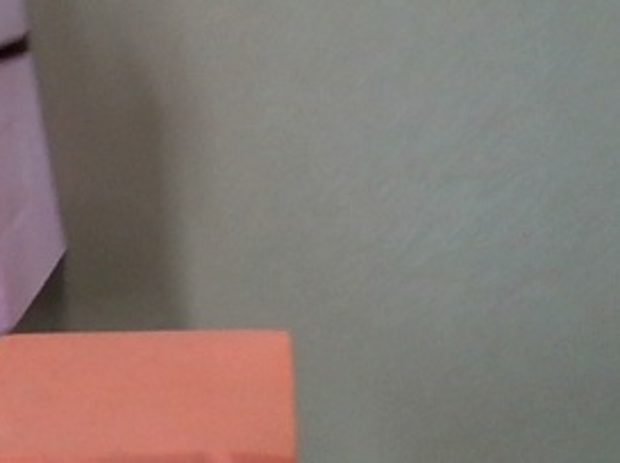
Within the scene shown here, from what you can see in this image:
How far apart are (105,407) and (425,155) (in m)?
0.140

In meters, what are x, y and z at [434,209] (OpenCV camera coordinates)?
(0.035, -0.006, 0.262)

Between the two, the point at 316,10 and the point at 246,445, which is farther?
the point at 316,10

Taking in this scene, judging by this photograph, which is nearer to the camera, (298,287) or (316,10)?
(316,10)

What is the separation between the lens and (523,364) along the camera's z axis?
279mm

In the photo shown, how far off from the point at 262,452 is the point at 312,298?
5.21 inches

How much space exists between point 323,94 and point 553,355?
0.348ft

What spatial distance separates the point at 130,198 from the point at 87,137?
22mm

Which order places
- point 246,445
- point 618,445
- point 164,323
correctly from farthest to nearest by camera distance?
point 618,445
point 164,323
point 246,445

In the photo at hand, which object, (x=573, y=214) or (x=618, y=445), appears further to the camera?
(x=618, y=445)

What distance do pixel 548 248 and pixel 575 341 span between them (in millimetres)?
31

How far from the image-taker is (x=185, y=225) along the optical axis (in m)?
0.256

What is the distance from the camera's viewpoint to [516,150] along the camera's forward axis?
0.260m

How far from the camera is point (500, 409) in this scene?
28.3cm

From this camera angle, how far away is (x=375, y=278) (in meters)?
0.267

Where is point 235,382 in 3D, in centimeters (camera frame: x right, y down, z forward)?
(-1.3, 2.7, 15.6)

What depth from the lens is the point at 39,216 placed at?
0.752 ft

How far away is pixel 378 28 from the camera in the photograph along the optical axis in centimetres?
24.6

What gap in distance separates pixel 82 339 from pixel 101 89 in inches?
3.77

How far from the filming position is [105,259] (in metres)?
0.257

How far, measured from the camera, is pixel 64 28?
23.7 cm

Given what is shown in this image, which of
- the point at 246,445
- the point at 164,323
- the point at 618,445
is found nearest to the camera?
the point at 246,445

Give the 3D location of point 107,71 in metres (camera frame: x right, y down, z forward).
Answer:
(-0.057, -0.045, 0.241)
